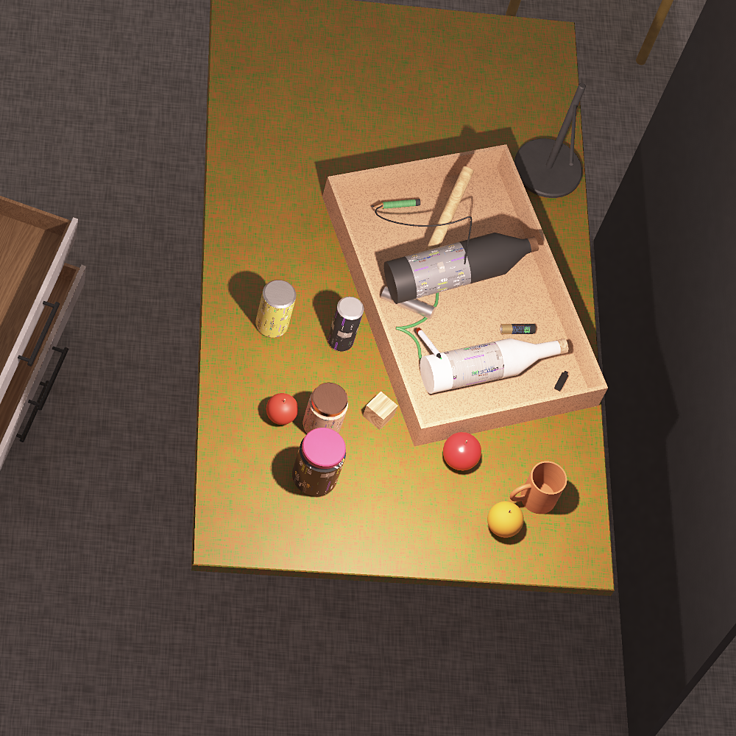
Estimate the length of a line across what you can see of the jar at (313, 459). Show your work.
Actual size ≈ 8.6 cm
Edge pixels: (297, 454), (341, 469)
Apparent size = √((341 − 297)² + (469 − 454)²) = 46 px
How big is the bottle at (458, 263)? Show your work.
Actual size ≈ 31.9 cm
Edge pixels: (386, 283), (537, 243)
Apparent size = √((537 − 386)² + (283 − 243)²) = 156 px
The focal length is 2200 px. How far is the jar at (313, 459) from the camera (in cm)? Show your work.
Depth = focal length × actual size / apparent size = 2200 × 8.6 / 46 = 411.3 cm
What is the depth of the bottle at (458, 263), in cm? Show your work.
Depth = focal length × actual size / apparent size = 2200 × 31.9 / 156 = 449.9 cm
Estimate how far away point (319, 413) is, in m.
4.207
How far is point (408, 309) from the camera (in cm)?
445.3
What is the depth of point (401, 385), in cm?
432.1
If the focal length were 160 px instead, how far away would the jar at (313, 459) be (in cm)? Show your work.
Depth = focal length × actual size / apparent size = 160 × 8.6 / 46 = 29.9 cm
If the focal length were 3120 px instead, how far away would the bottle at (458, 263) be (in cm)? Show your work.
Depth = focal length × actual size / apparent size = 3120 × 31.9 / 156 = 638.0 cm
